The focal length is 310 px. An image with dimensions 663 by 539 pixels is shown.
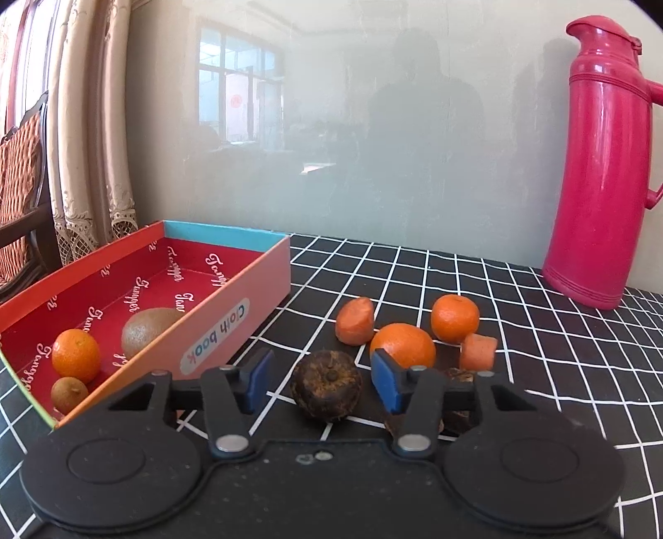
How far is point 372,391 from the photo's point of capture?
189 millimetres

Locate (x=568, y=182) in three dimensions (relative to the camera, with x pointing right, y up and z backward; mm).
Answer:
(306, 126, -283)

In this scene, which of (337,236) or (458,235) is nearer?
(458,235)

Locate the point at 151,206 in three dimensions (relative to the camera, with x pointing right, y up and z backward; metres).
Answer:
(-0.388, 0.169, -0.595)

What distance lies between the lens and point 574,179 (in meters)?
0.27

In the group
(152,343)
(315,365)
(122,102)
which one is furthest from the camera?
(122,102)

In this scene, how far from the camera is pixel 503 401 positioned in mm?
75

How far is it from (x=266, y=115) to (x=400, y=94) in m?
0.21

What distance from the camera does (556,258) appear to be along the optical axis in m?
0.32

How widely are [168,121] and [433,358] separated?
2.019 feet

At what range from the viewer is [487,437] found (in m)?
0.05

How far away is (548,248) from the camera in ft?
1.23

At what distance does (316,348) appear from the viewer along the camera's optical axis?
228 millimetres

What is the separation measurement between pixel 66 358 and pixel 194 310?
4.04 inches

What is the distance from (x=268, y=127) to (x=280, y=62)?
0.11 metres

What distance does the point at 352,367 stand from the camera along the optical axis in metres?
0.17

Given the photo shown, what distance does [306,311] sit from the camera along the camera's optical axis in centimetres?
27.2

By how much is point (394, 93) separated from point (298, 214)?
245 millimetres

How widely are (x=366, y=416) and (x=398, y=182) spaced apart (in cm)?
34.8

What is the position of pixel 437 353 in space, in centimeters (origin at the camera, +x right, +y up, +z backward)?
(8.6, -5.4, -22.1)

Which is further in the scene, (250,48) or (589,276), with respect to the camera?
(250,48)

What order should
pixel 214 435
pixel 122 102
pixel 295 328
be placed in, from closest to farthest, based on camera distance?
pixel 214 435 < pixel 295 328 < pixel 122 102

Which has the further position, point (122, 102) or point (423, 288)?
point (122, 102)
